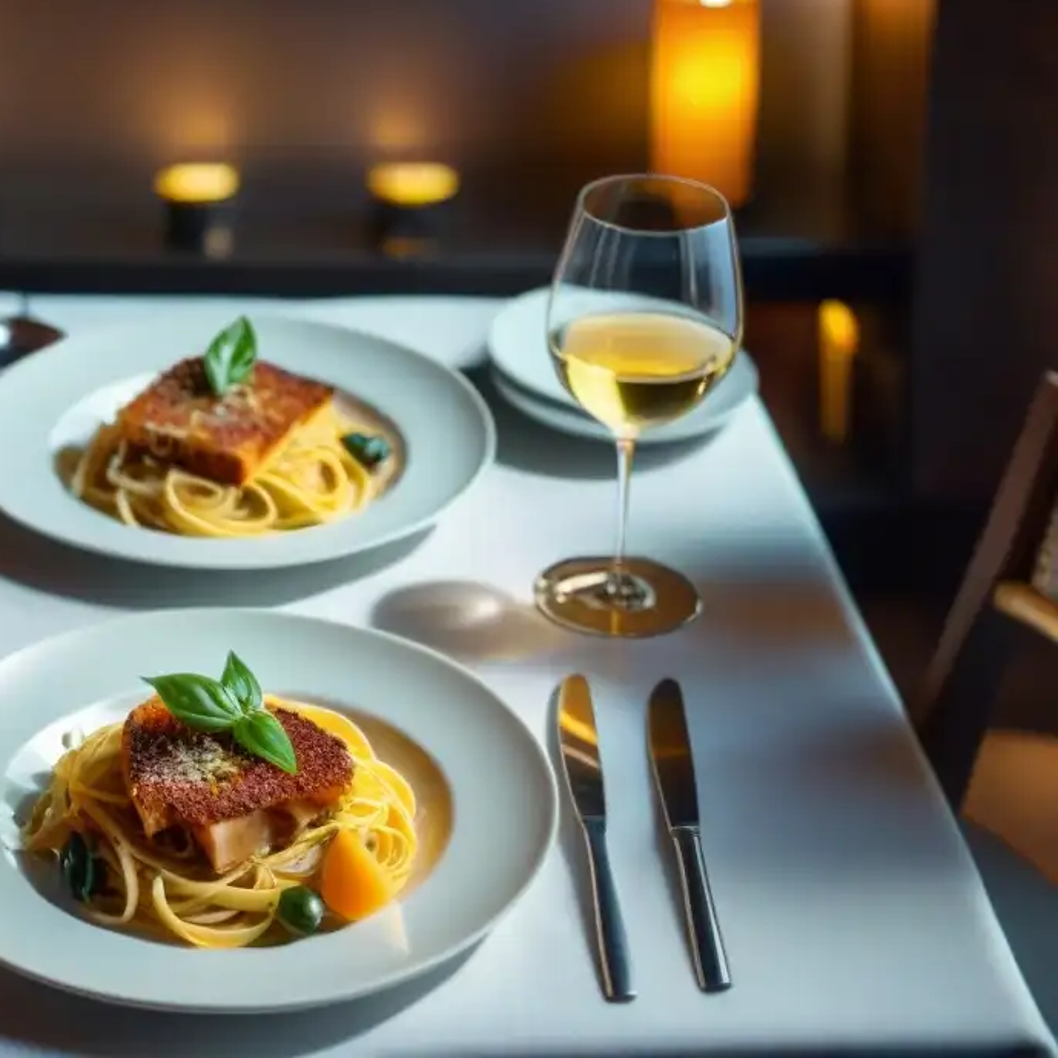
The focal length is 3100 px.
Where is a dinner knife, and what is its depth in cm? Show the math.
Location: (684, 829)
Edges: (659, 684), (716, 989)
Span in pixels = √((716 − 659)² + (989 − 684)²) = 310 px
Physical span ≈ 13.5 cm
Distance from the camera = focal length × physical span ÷ span in pixels = 3100 × 13.5 ÷ 310 = 135.0 cm
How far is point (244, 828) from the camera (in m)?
1.29
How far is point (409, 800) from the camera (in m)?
1.33
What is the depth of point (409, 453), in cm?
168.5
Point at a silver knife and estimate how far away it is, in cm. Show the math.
Location: (595, 831)
Edges: (573, 676), (619, 1000)
Span in pixels = √((619 − 573)² + (1000 − 676)²) = 327 px
Physical span ≈ 14.3 cm
Distance from the camera = focal length × physical span ÷ span in pixels = 3100 × 14.3 ÷ 327 = 135.6 cm
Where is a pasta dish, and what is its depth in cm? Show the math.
Location: (226, 817)
Edges: (31, 811), (412, 823)
Span in pixels = √((412 − 31)² + (823 − 811)²) = 381 px
Physical span ≈ 15.9 cm
Distance from the camera = focal length × physical span ÷ span in pixels = 3100 × 15.9 ÷ 381 = 129.4 cm
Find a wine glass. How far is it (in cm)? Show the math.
Location: (641, 363)
Edges: (611, 634), (659, 175)
Span in pixels = √((659 − 611)² + (634 − 175)²) = 462 px
Physical span ≈ 22.2 cm
Distance from the camera = focal length × physical span ÷ span in pixels = 3100 × 22.2 ÷ 462 = 149.0 cm
